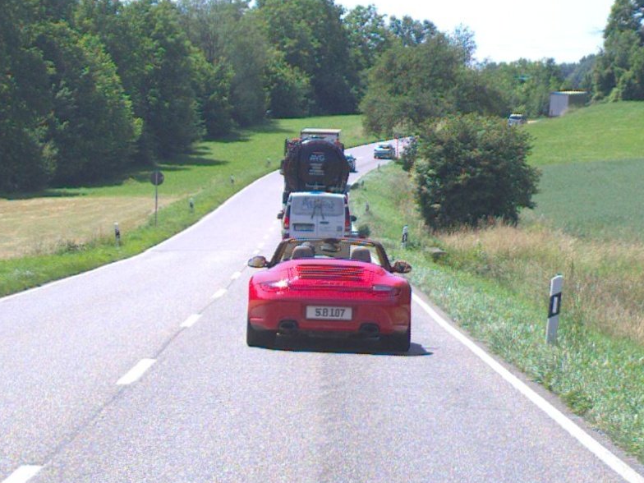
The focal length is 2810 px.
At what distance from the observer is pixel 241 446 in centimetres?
1855

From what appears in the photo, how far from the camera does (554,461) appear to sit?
18.2 m

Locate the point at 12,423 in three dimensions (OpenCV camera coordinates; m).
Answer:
(-2.18, 1.28, 19.90)

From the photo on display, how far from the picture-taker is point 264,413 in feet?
70.5

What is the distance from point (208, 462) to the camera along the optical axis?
17332mm

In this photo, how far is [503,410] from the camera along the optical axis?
23.0 metres

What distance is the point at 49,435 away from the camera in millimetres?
19117

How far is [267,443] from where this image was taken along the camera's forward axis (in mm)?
18860

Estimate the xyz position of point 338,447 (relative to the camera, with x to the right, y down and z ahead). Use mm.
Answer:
(105, 1359, 18705)

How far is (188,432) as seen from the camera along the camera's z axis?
19.5 m

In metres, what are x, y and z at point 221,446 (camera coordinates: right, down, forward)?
(-0.66, 1.34, 18.52)

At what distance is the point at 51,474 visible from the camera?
53.5 feet
